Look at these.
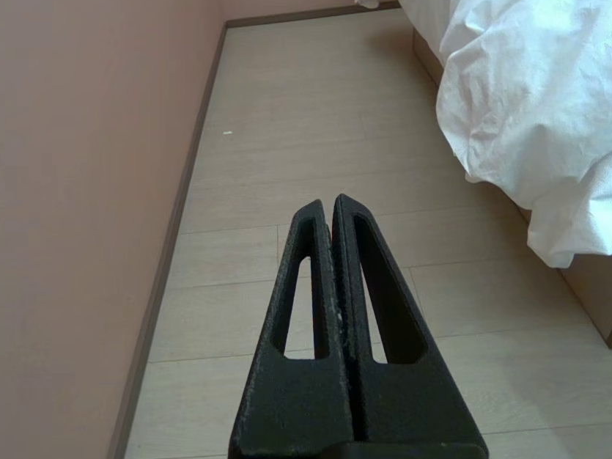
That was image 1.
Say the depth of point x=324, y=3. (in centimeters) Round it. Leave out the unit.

251

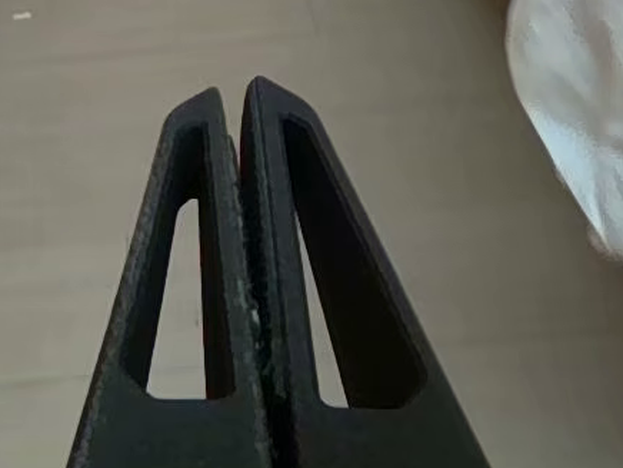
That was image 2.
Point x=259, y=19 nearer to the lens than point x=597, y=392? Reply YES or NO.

NO.

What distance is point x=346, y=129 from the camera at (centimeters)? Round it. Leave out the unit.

122

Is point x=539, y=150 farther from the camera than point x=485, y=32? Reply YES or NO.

NO.

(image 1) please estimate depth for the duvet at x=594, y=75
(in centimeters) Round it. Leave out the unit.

48

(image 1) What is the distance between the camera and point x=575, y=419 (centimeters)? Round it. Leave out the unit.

78

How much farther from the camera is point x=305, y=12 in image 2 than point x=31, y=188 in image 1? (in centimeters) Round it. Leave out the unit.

80

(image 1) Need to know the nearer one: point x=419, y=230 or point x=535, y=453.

point x=535, y=453

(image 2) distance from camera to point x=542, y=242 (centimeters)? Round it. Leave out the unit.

108

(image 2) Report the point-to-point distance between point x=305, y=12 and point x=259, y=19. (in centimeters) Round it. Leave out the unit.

7

